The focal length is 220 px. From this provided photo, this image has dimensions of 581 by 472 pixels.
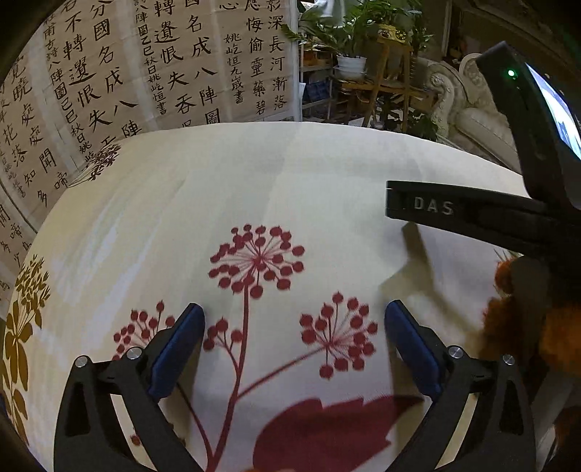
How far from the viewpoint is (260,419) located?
0.258 ft

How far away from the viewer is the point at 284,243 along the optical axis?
13.7 centimetres

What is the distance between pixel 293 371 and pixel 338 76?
1.233 meters

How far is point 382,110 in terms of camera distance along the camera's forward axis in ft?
3.491

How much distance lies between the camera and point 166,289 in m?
0.119

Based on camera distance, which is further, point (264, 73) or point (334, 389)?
point (264, 73)

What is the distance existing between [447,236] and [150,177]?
27.6 cm

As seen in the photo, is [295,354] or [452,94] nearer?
[295,354]

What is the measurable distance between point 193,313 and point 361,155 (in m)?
0.192

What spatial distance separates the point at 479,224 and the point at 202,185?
0.190 metres

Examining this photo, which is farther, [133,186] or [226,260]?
[133,186]

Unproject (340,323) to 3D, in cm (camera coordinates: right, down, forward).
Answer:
(2.4, 4.1, 10.7)

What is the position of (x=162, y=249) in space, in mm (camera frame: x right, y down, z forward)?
(-91, 4, 136)

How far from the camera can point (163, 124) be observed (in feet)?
1.964

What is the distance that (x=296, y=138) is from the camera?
215 mm

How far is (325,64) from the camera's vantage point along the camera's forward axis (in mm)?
977

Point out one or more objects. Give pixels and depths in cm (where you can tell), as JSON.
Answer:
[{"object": "round table", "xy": [291, 174], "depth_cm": 17.8}, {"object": "lit screen", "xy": [556, 116]}]

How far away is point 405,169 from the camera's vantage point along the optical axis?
7.30 inches
